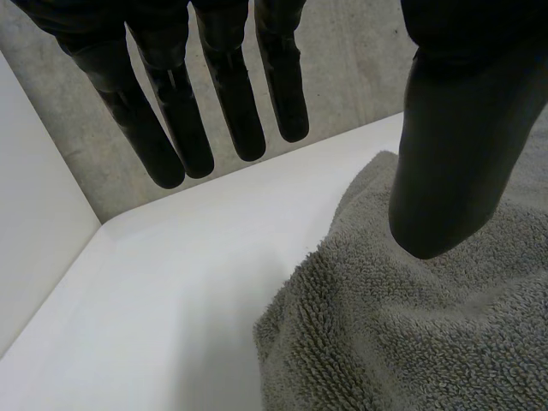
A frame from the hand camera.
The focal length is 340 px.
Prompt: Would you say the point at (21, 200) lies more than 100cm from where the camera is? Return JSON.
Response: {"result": false}

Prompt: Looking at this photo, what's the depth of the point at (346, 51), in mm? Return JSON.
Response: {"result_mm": 635}

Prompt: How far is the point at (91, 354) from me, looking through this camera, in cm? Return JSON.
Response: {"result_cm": 28.0}

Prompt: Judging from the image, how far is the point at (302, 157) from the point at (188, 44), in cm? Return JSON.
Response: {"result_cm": 28.0}

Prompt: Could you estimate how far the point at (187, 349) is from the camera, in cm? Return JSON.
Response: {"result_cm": 24.5}

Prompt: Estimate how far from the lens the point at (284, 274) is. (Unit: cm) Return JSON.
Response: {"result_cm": 29.0}

